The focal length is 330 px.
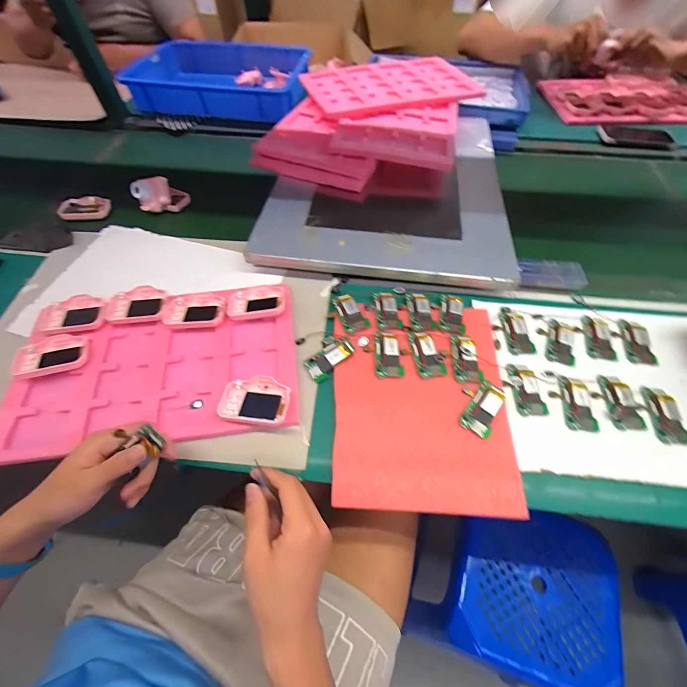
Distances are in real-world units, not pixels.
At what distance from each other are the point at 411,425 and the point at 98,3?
137.8 cm

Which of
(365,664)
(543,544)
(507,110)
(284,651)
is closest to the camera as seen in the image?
(284,651)

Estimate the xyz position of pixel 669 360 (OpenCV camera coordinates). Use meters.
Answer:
(0.450, 0.023, 0.463)

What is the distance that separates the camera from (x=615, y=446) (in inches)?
15.81

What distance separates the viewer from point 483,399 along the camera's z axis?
0.419 meters

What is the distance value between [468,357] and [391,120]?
532 mm

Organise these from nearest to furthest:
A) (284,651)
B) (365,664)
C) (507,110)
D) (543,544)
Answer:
(284,651) < (365,664) < (543,544) < (507,110)

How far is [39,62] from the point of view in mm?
1004

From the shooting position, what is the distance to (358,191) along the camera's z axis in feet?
1.990

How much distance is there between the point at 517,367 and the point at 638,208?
54.4 cm

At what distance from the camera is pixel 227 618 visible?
0.425 meters

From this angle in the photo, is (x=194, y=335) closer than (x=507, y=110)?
Yes

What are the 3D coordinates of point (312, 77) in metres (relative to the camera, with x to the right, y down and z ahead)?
(-0.071, -0.608, 0.765)

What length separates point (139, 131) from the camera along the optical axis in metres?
0.827

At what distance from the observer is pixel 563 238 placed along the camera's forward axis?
614mm

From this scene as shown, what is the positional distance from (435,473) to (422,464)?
1.7 cm

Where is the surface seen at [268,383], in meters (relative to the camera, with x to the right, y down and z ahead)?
(-0.096, 0.052, 0.433)

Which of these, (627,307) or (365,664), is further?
(627,307)

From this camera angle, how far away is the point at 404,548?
1.716 ft

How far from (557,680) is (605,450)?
1.299 feet

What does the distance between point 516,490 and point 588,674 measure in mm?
404

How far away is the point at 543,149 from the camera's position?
0.776m

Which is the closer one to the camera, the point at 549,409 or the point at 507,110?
the point at 549,409
